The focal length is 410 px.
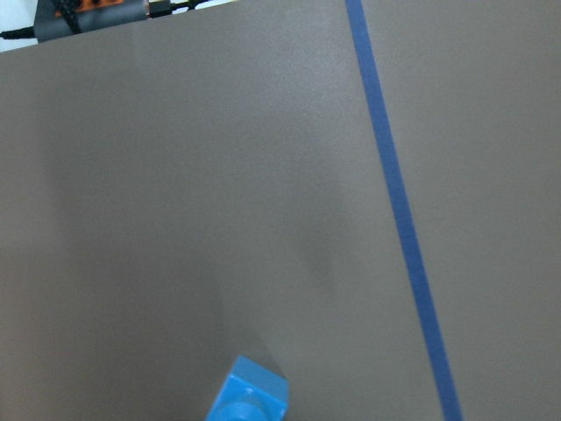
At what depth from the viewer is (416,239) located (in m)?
0.236

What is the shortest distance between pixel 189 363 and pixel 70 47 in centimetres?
20.7

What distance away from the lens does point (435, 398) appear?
0.735 ft

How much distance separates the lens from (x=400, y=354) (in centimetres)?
22.8

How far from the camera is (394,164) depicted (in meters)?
0.242

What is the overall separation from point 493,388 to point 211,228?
0.598 ft

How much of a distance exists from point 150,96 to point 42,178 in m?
0.082

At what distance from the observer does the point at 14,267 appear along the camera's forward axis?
238 mm

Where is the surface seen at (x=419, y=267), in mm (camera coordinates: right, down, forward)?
(79, 34, 234)

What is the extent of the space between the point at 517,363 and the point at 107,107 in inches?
11.14

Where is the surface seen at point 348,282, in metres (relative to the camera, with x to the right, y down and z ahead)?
(0.038, 0.042, 0.233)

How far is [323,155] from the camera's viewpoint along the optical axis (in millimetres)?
243

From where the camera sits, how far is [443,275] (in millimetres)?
233

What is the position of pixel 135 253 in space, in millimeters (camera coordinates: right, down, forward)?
(-86, 26, 238)

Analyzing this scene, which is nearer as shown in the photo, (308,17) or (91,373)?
(91,373)

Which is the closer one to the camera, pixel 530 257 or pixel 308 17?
pixel 530 257

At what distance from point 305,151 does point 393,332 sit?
4.59 inches

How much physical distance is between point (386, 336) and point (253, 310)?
0.251 ft

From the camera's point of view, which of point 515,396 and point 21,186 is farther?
point 21,186

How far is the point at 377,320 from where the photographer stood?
23.0 cm

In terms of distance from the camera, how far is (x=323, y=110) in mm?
247
